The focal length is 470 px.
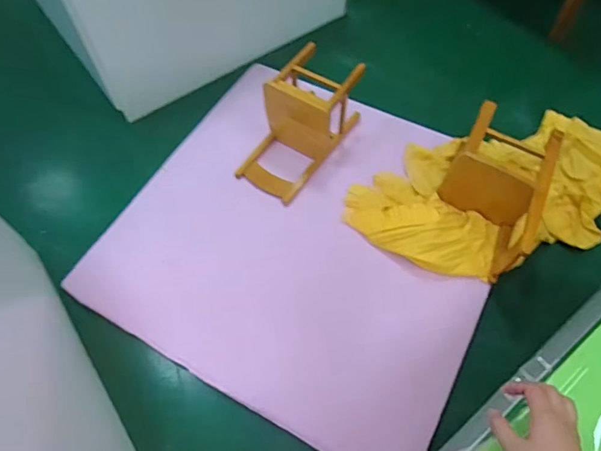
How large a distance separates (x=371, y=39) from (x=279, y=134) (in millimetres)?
923

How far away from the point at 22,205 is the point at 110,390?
1.230m

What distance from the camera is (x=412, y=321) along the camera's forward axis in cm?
128.5

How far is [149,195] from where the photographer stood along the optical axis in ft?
5.858

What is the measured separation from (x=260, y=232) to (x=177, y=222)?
0.318 m

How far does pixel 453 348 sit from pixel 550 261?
21.06 inches

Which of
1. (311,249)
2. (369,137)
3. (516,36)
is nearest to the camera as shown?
(311,249)

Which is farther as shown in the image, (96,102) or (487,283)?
(96,102)

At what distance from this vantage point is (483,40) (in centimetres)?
217.3

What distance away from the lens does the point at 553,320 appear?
1594mm

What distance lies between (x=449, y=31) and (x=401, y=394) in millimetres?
1782

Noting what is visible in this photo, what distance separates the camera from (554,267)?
1.629 meters

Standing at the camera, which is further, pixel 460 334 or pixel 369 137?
pixel 369 137

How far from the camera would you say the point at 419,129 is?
1.845 m

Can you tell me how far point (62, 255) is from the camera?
1.834 m

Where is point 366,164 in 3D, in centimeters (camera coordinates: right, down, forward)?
(25.2, -23.2, 178.5)

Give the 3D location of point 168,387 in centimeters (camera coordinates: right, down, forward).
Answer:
(-41.3, 50.9, 146.9)

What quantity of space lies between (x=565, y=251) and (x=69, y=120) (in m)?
2.206

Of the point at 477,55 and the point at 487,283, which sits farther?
the point at 477,55

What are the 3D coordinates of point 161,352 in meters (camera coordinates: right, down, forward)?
(-0.440, 0.401, 1.483)

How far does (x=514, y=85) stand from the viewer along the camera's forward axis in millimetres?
2040

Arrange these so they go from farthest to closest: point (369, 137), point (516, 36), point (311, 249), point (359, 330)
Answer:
point (516, 36), point (369, 137), point (311, 249), point (359, 330)

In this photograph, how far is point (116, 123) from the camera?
7.485 ft
